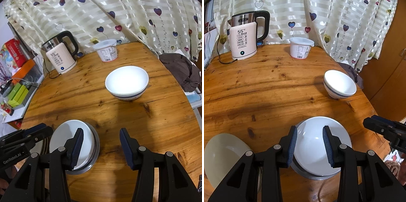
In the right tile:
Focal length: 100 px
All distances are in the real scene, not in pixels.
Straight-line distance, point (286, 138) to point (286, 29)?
around 66.4 cm
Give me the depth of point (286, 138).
around 9.4 cm
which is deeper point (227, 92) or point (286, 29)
point (286, 29)
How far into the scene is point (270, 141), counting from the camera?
around 18.9 cm
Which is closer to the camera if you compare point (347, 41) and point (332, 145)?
point (332, 145)
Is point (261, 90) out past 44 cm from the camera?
no
